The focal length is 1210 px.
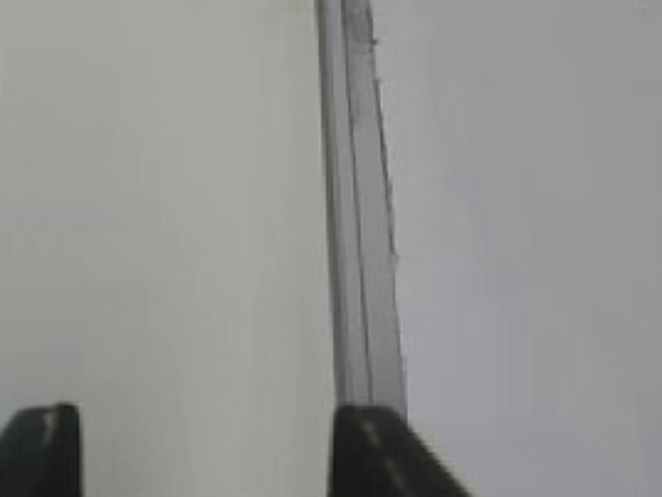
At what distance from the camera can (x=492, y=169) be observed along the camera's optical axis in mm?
452

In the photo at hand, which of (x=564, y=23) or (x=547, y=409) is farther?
(x=564, y=23)

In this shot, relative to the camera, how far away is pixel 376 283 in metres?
0.421

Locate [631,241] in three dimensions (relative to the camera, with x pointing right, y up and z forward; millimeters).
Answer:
(102, 3, 439)

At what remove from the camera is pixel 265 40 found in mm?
488

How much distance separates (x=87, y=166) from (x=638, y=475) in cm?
21.2

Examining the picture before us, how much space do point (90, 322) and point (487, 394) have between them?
0.131 meters

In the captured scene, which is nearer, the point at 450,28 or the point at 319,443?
the point at 319,443

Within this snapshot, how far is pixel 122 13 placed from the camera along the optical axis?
490mm

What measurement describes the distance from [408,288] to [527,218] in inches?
2.08

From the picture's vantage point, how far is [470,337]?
1.345 ft

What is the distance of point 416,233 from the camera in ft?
1.418

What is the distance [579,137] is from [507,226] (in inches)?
2.04

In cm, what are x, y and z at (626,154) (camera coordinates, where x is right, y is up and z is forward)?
(10.6, 3.5, 46.1)

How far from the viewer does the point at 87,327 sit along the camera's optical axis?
40.3 cm

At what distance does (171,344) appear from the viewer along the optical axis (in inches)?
15.86

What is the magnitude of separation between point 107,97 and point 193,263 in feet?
0.279

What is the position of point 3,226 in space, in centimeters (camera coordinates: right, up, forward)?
(-11.6, 0.8, 42.3)

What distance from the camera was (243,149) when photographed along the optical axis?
0.454 metres

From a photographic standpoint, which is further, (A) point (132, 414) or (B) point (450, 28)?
(B) point (450, 28)

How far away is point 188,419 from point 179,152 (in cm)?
11.1
